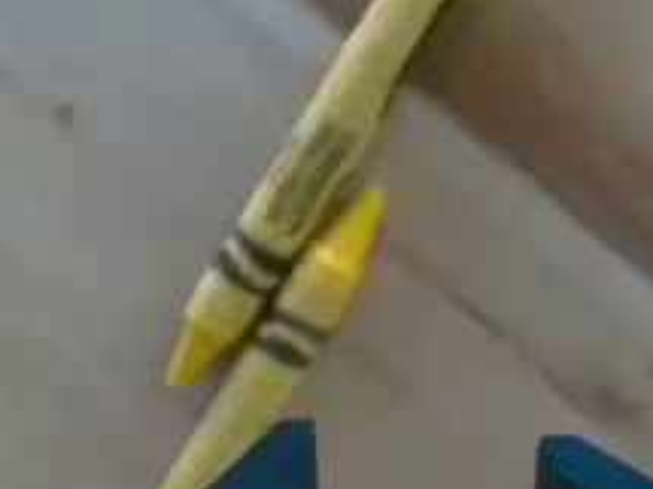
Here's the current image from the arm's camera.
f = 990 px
What's the range from the camera to the spot at pixel (274, 28) (cm)? Number only.
12.4

What's the range from the camera to the spot at pixel (34, 402) (cm)? Number only.
13.8

What's the range from the camera to the spot at pixel (138, 19) (cm)? Number only.
12.7

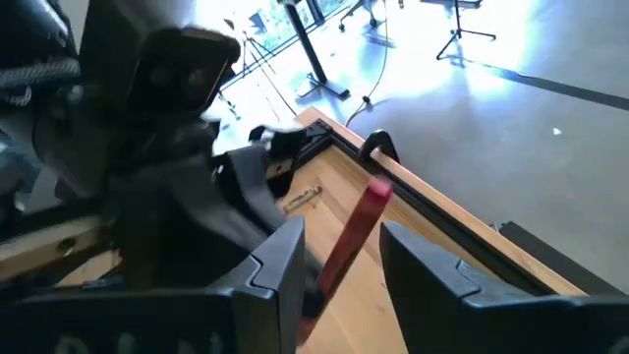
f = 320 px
What's the range from the camera to the spot at pixel (36, 135) (cm)? Number only.
14.7

What's the range from the camera to the spot at pixel (540, 198) (cm)? Number only.
130.5

What's the range from the camera to the spot at pixel (463, 268) (cm)? Number only.
7.1

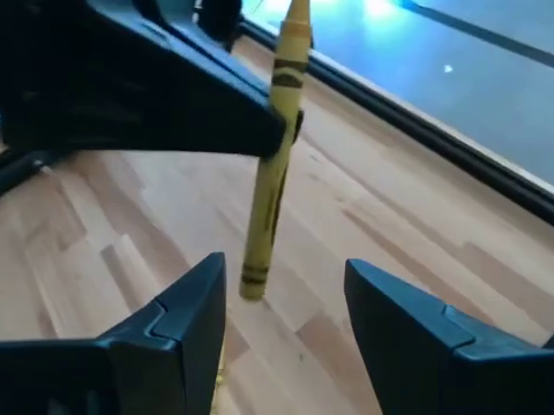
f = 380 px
What's the range from the camera to the spot at pixel (139, 336) (cm)? Number only.
6.0

What's the range from the camera to the spot at pixel (115, 257) (cm)? Number only.
47.6

What's the range from the camera to the spot at pixel (112, 93) (cm)? Number only.
10.4

